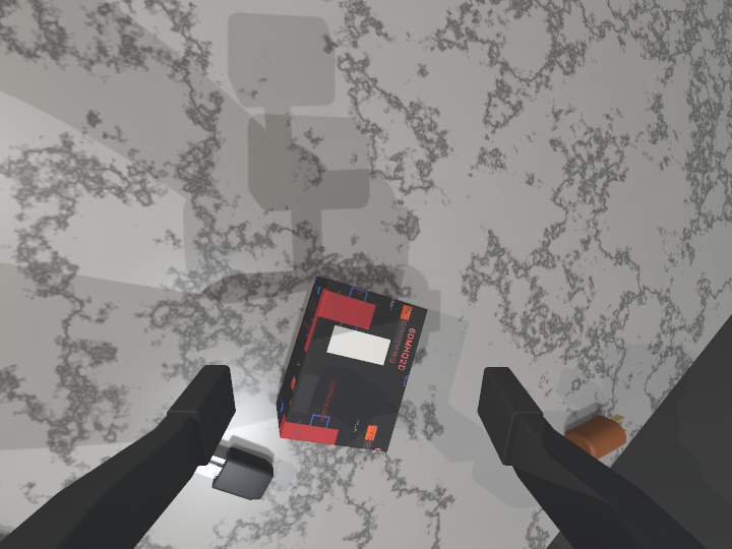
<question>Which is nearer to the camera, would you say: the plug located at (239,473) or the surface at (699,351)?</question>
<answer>the plug located at (239,473)</answer>
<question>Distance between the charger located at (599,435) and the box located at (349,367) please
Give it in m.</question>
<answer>0.246 meters</answer>
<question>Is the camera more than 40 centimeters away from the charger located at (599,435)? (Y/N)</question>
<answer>N</answer>
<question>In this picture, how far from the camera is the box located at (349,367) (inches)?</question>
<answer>6.6 inches</answer>
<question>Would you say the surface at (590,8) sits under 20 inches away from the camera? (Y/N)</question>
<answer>Y</answer>
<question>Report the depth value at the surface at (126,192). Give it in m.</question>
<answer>0.169 meters</answer>
